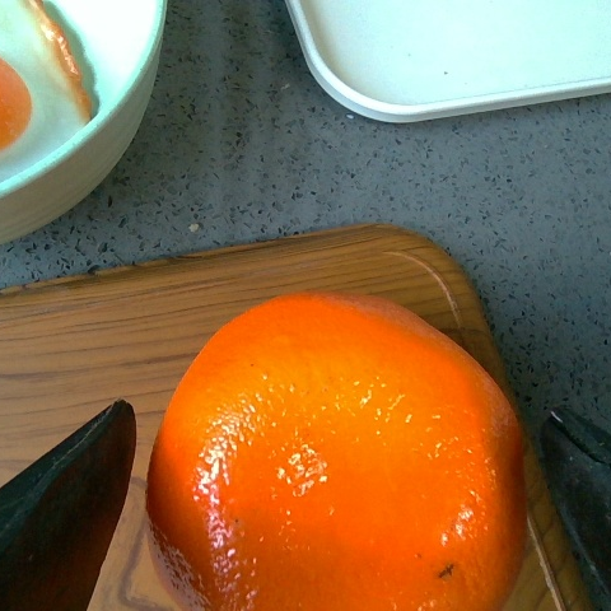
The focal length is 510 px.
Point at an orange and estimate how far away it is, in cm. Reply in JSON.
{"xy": [336, 463], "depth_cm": 7.7}
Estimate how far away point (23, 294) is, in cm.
14.1
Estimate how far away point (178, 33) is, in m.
0.19
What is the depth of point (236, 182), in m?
0.17
